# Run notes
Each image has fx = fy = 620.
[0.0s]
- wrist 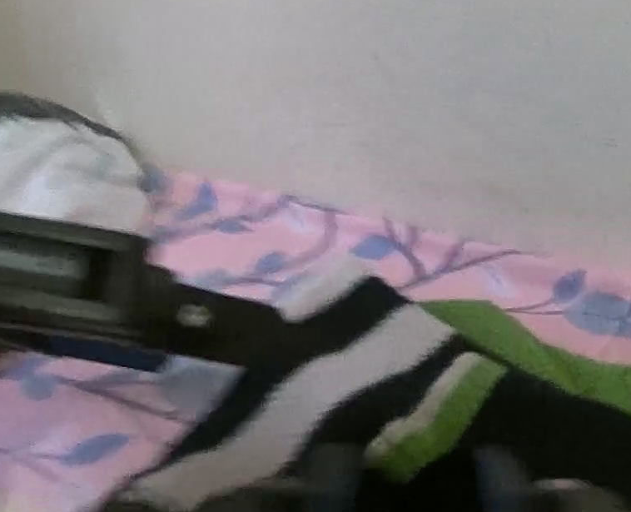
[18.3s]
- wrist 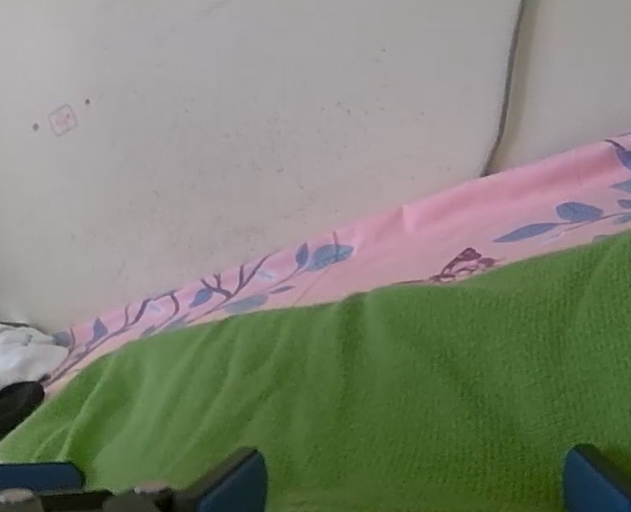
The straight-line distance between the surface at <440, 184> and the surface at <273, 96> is 152 mm.
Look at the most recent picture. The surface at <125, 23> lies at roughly 506 mm from the camera.
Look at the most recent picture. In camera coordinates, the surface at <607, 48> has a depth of 385 mm.
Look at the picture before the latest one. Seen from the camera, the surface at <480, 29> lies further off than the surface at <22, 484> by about 57 mm.
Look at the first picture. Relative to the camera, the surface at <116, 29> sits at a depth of 460 mm.
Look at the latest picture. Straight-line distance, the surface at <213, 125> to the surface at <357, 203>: 142 mm.
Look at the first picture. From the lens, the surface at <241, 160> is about 412 mm away.
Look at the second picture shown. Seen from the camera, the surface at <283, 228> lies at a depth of 532 mm.
